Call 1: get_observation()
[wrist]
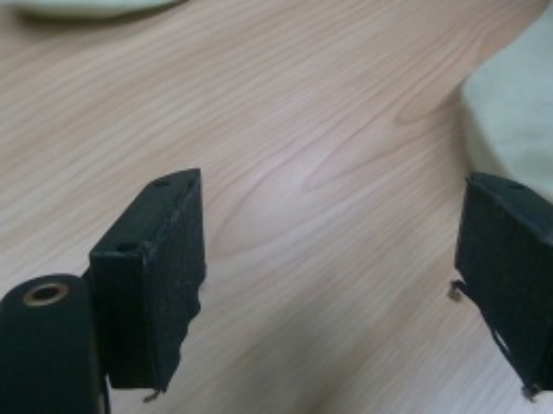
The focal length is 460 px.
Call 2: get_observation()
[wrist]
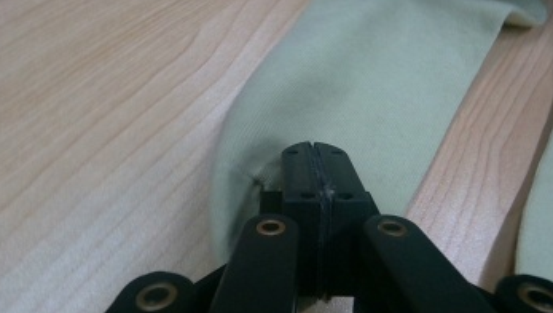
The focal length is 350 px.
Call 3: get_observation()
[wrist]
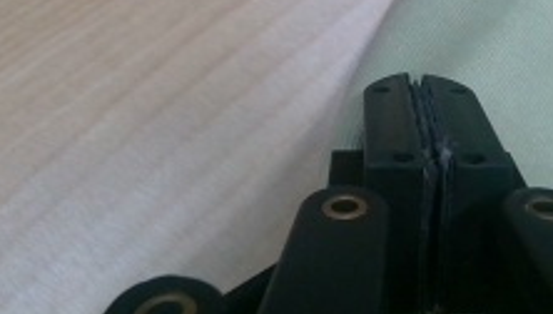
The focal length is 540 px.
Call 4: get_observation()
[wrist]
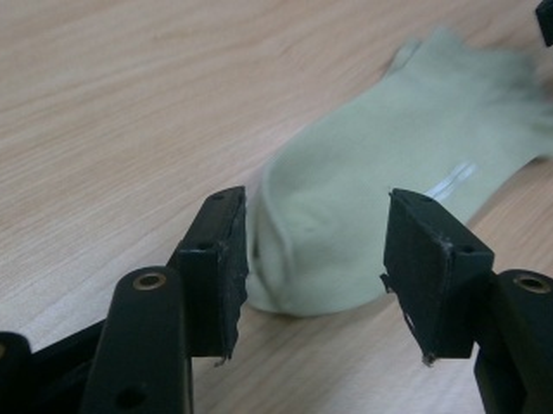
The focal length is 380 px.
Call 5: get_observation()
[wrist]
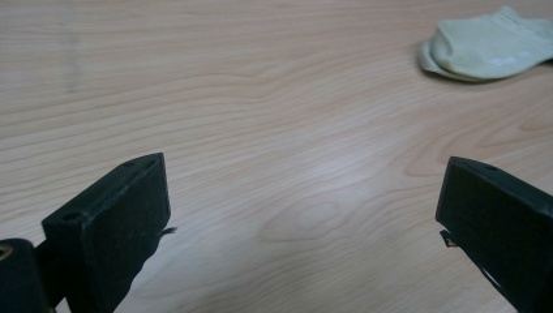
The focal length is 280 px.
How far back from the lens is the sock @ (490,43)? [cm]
27.6

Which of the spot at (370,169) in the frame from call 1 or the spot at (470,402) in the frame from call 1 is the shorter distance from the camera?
spot at (470,402) in the frame from call 1

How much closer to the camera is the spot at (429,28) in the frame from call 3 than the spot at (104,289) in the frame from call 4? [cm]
3.8

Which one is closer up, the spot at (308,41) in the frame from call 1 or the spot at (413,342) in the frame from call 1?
spot at (413,342) in the frame from call 1

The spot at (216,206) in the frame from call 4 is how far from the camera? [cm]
9.5

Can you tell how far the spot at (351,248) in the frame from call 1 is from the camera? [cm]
14.5

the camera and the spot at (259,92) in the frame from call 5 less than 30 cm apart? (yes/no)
yes

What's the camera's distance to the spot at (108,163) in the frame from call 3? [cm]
11.6

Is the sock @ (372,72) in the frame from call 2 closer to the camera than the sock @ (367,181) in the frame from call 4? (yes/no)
yes

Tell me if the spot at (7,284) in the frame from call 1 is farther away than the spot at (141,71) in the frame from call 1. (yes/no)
no

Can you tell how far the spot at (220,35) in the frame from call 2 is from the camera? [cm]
13.9

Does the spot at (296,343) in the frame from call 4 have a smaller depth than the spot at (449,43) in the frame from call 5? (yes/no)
yes

